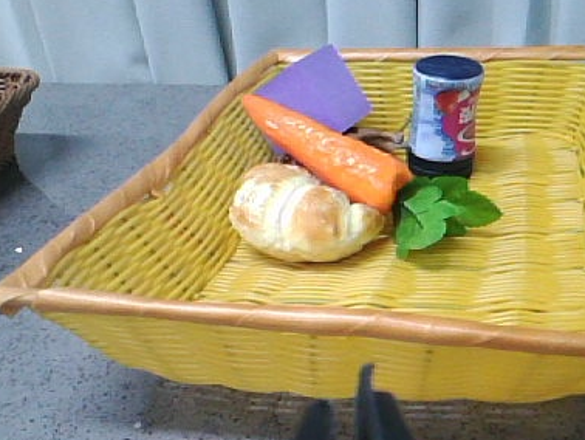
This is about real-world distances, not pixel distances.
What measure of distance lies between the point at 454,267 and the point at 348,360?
0.156 metres

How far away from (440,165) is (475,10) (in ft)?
0.814

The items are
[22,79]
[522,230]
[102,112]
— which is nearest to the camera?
[522,230]

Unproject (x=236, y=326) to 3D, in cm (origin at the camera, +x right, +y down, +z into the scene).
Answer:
(-2.2, 4.1, 29.5)

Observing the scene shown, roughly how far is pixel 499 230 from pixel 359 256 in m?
0.092

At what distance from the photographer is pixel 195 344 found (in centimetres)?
31.7

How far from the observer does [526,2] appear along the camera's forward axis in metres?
0.687

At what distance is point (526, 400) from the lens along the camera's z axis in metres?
0.317

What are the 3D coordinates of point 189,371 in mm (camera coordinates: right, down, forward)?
(-46, 67, 342)

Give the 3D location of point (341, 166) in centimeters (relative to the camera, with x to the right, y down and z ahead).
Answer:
(3.1, -3.3, 47.6)

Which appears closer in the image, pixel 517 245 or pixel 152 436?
pixel 152 436

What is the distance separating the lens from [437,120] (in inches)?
20.19

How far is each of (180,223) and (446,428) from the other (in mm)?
200

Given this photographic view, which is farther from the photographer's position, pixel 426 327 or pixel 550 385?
pixel 550 385

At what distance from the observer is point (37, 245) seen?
1.732ft

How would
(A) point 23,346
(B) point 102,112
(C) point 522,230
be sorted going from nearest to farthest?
(A) point 23,346 < (C) point 522,230 < (B) point 102,112

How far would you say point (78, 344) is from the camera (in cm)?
42.4

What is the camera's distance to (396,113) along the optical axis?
62.5 cm

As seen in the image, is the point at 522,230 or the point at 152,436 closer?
the point at 152,436

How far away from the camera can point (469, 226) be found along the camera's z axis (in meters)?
0.454

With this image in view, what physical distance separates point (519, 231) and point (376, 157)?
0.100 m

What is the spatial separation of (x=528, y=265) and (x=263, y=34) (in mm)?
430

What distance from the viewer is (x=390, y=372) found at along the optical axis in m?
0.306
